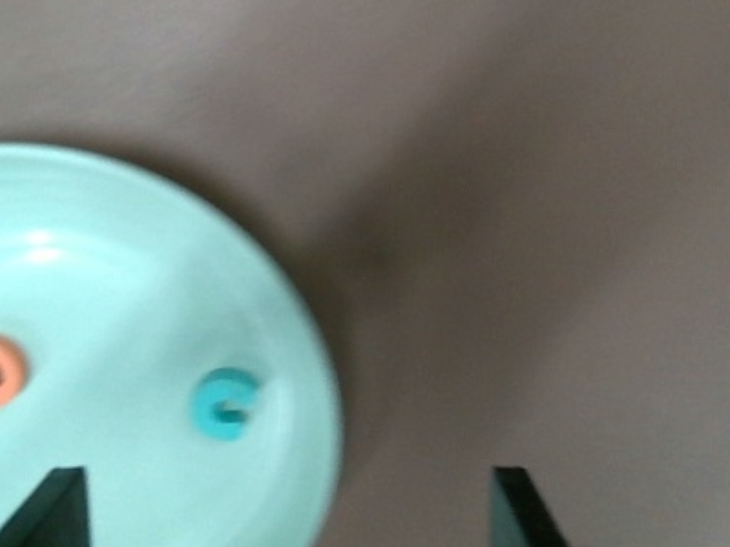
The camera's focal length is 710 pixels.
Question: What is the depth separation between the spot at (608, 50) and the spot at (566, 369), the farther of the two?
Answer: 0.036 m

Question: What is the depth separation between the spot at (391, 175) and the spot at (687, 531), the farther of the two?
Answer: 0.060 m

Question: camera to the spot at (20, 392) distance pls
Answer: 0.246 m

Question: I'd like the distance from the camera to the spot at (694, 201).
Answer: 0.257 m

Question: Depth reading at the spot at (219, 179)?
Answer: 0.235 m

